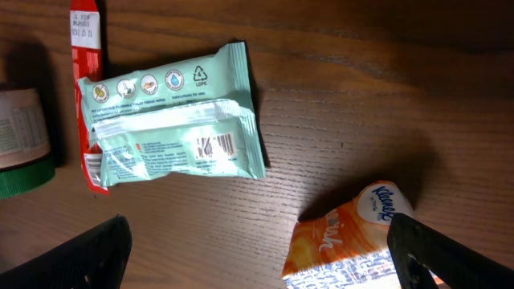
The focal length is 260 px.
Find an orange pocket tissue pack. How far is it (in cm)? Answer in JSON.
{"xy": [338, 256], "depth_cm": 12.4}
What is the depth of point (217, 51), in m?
0.17
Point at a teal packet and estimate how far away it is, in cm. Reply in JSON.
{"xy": [195, 139], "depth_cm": 16.9}
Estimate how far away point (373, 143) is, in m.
0.15
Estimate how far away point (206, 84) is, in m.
0.16
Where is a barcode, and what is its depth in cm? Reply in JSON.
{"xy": [217, 145], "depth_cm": 16.7}
